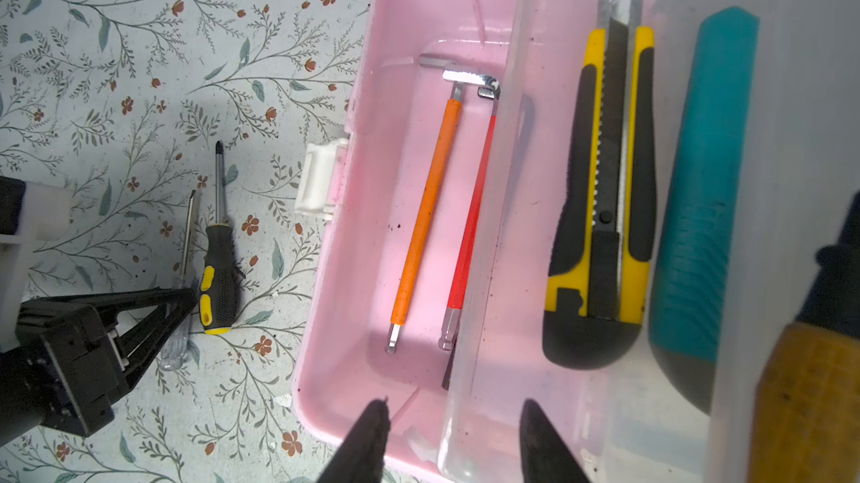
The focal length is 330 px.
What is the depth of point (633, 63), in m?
0.15
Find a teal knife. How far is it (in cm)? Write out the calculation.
Pixel: (705, 208)
Endpoints: (676, 389), (724, 9)
Size in pixels = sqrt((724 - 676)^2 + (389 - 9)^2) = 383 px
True size: about 15.1 cm
Distance = focal length * true size / size in pixels = 330 * 15.1 / 383 = 13.0 cm
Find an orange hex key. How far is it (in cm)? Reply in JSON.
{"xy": [430, 213], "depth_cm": 24.2}
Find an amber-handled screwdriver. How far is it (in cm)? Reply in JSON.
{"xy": [819, 403], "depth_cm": 8.5}
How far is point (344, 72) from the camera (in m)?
0.28
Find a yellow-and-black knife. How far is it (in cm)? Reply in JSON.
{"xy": [600, 227], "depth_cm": 13.8}
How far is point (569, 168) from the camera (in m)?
0.15
